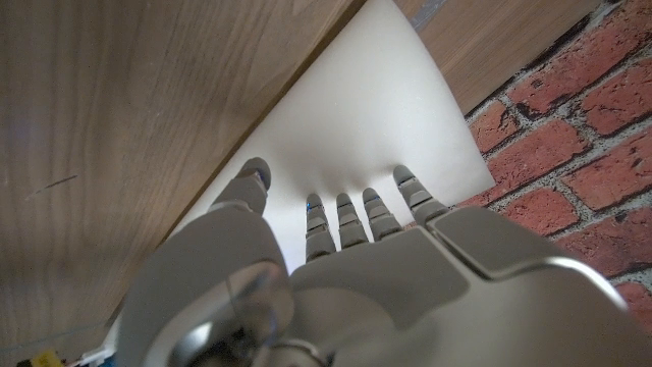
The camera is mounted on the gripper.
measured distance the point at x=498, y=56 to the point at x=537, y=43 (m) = 0.08
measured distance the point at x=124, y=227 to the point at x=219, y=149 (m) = 0.13
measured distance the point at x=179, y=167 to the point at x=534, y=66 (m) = 0.51
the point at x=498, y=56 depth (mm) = 296
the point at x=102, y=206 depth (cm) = 20
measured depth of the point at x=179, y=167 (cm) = 20
